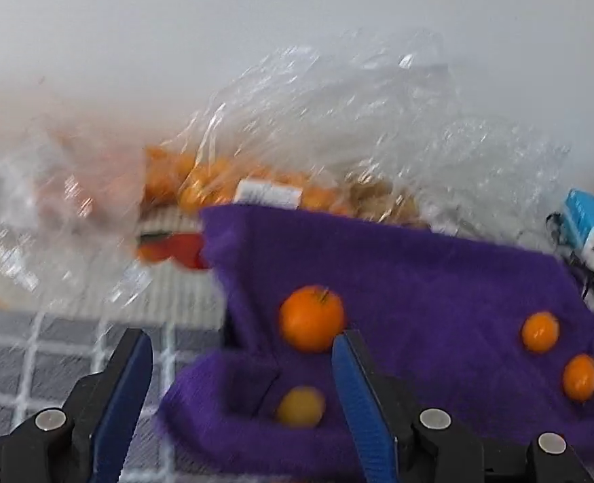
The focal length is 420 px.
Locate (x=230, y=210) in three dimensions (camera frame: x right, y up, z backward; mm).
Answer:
(-52, 24, -325)

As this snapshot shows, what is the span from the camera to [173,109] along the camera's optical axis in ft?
1.328

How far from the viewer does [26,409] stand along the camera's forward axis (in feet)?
0.589

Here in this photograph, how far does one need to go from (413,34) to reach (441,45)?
3.8cm

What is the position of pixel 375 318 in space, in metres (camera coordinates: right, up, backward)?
(0.059, -0.057, -0.302)

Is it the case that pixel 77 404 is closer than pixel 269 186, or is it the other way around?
pixel 77 404

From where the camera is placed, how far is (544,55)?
0.448 metres

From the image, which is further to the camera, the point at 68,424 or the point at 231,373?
the point at 231,373

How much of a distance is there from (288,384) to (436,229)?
220 mm

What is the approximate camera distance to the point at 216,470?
0.189 m

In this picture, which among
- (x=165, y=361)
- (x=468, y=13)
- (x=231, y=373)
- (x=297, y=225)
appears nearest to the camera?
(x=231, y=373)

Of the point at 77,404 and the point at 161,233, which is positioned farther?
the point at 161,233

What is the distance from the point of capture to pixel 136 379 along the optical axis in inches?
3.67

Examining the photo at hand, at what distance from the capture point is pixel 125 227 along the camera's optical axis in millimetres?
264

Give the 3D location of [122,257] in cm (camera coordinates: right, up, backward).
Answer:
(-11.1, -1.1, -25.2)

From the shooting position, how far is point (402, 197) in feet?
1.307

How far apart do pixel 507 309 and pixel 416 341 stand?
0.381 ft

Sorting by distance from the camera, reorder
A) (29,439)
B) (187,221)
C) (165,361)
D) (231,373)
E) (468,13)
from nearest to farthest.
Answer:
(29,439)
(231,373)
(165,361)
(187,221)
(468,13)

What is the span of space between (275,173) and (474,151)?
21.9 centimetres

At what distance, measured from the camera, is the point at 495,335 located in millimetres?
308

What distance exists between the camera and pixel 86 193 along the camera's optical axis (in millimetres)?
275

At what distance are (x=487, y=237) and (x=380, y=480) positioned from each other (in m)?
0.375

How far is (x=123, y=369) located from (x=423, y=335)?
0.825ft
